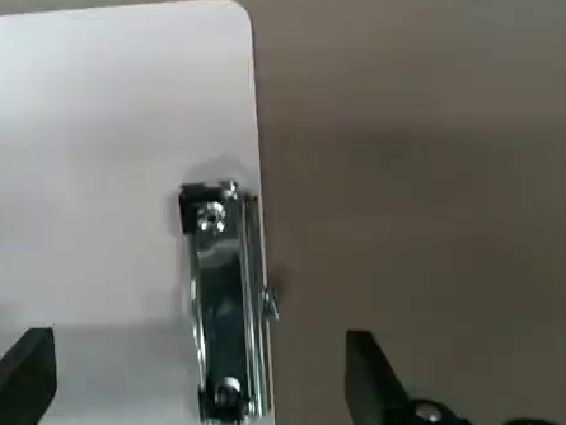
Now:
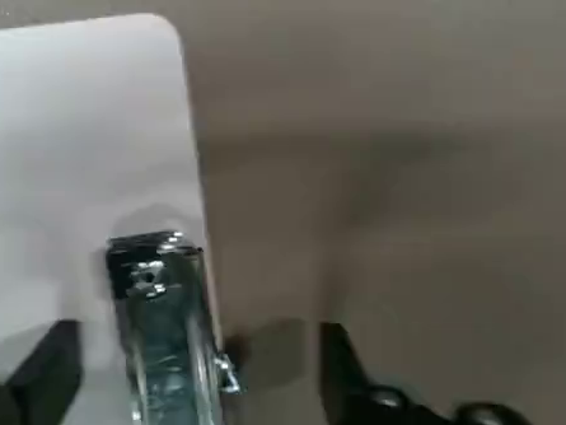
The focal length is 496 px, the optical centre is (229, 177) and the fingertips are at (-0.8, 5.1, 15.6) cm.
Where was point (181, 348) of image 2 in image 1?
[234, 277]
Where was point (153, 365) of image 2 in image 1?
[209, 293]
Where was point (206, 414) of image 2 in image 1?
[250, 335]
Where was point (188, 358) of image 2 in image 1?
[240, 286]
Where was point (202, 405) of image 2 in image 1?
[248, 327]
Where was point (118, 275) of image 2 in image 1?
[188, 213]
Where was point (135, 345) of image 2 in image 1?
[197, 275]
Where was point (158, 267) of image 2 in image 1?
[219, 210]
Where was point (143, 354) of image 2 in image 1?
[201, 283]
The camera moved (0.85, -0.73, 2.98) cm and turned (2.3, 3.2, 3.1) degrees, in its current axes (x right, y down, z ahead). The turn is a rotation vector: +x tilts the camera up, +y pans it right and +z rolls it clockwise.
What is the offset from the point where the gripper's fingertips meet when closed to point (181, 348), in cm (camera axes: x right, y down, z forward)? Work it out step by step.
Match in image 1: (234, 277)
Lens distortion: small
With the camera's turn undone = (234, 277) rotated by (-2.3, -3.2, -3.1) degrees = (212, 298)
Parallax in y = 298 - 348 = -50 px
Pixels from centre = 298 - 177 = 121 px
Depth = (focal length * move down - pixels from centre * move ahead) / parallax = (496 * (-0.73) - 121 * 2.98) / (-50) = (-362.08 - 360.58) / (-50) = -722.66 / (-50) = 14.5 cm
Right of the camera = (x - centre x) * depth / focal length = (181 - 229) * 14.5 / 496 = -1.4 cm
Down from the camera = (y - centre y) * depth / focal length = (348 - 177) * 14.5 / 496 = 5.0 cm
From the fingertips = (right, down, depth) - fingertips = (-1.4, 5.0, 14.5) - (-0.8, 5.1, 15.6) = (-0.6, -0.1, -1.1) cm
Between the fingers? yes
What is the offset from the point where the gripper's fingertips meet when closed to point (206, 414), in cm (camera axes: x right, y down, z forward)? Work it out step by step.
Match in image 1: (250, 335)
Lens distortion: small
With the camera's turn undone = (250, 335) rotated by (-2.3, -3.2, -3.1) degrees = (232, 356)
Parallax in y = 356 - 414 = -58 px
Pixels from centre = 356 - 177 = 179 px
Depth = (focal length * move down - pixels from centre * move ahead) / parallax = (496 * (-0.73) - 179 * 2.98) / (-58) = (-362.08 - 533.42) / (-58) = -895.5 / (-58) = 15.4 cm
Right of the camera = (x - centre x) * depth / focal length = (206 - 229) * 15.4 / 496 = -0.7 cm
Down from the camera = (y - centre y) * depth / focal length = (414 - 177) * 15.4 / 496 = 7.4 cm
From the fingertips = (right, down, depth) - fingertips = (-0.7, 7.4, 15.4) - (-0.8, 5.1, 15.6) = (0.1, 2.3, -0.2) cm
Between the fingers? no
